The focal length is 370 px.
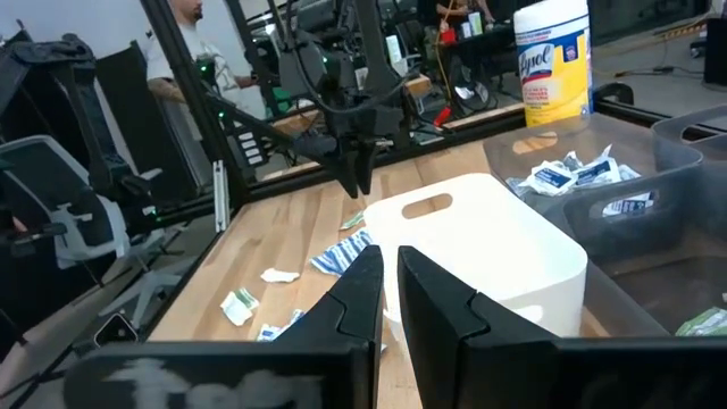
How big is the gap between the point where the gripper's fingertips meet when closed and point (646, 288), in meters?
0.290

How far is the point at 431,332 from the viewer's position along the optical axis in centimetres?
7.7

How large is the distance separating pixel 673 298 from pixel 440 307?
309mm

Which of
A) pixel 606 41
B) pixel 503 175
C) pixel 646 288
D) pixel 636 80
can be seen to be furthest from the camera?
pixel 606 41

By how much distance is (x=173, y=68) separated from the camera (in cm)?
68.8

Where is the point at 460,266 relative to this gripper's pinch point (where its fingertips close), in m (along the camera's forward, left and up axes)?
(0.281, -0.095, -0.048)

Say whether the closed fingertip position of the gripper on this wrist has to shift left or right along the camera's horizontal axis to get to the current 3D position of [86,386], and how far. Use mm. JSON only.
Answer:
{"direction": "left", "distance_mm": 36}

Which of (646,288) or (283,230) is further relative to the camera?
(283,230)

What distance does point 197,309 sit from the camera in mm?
466

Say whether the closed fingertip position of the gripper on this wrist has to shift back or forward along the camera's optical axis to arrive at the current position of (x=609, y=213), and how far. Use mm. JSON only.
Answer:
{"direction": "forward", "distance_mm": 190}

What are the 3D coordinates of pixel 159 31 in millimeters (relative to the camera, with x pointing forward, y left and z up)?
(660, 363, 310)

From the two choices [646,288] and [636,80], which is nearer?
[646,288]

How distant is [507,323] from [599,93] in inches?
30.91

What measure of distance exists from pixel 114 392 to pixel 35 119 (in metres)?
3.346

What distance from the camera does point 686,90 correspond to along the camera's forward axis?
3054 millimetres

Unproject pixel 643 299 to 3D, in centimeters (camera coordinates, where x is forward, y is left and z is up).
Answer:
(28.5, -22.1, -7.5)

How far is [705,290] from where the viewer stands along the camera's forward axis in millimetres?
276

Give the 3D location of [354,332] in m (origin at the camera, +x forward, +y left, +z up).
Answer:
(0.060, 0.001, -0.021)

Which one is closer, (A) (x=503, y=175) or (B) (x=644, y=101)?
(A) (x=503, y=175)

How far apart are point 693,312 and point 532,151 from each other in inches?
10.21

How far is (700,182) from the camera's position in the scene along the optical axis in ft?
0.939

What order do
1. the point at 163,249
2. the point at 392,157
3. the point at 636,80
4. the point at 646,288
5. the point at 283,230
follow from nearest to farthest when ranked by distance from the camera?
the point at 646,288, the point at 283,230, the point at 392,157, the point at 163,249, the point at 636,80

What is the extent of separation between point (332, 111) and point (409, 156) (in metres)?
0.303

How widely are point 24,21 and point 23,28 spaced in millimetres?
65

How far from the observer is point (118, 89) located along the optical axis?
3.310m

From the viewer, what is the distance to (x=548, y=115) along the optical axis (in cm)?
62.4

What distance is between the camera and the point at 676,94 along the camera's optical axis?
10.000ft
